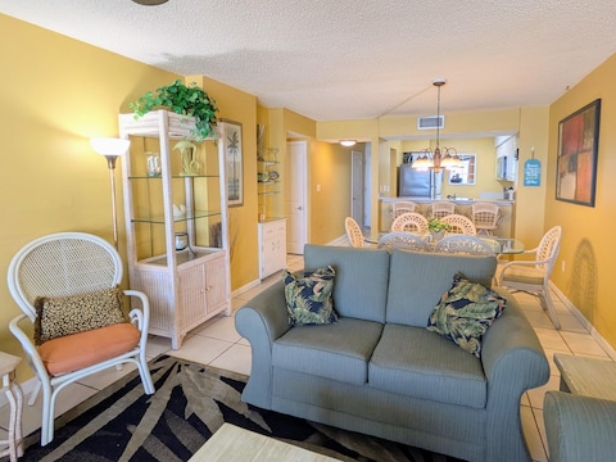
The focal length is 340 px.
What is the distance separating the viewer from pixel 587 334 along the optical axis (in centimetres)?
304

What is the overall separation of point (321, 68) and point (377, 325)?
225 cm

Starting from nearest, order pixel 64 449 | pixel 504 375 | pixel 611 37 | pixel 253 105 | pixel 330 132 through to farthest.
pixel 504 375, pixel 64 449, pixel 611 37, pixel 253 105, pixel 330 132

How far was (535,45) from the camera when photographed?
2415 millimetres

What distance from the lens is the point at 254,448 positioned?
132 cm

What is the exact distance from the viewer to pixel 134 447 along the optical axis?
192 cm

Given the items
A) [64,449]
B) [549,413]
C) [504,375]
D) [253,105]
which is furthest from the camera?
[253,105]

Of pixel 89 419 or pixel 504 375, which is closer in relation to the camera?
pixel 504 375

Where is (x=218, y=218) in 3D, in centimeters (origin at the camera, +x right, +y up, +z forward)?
(-88, 14, 349)

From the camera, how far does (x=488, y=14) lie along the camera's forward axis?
6.39 ft

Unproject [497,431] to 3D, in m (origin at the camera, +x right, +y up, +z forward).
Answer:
(0.88, -0.92, 1.62)

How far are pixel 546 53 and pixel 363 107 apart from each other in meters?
2.41

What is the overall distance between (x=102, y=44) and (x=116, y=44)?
0.34 ft

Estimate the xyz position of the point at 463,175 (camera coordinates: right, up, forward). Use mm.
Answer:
(4086, 1474, 8682)

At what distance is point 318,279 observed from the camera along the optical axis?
7.52ft

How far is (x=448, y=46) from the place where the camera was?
2458mm

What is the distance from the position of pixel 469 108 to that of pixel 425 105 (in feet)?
2.24

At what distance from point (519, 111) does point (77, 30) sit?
510 cm

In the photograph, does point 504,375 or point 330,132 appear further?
point 330,132

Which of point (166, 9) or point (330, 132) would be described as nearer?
point (166, 9)

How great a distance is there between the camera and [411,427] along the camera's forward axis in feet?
5.85

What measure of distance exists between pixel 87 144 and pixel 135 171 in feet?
1.38
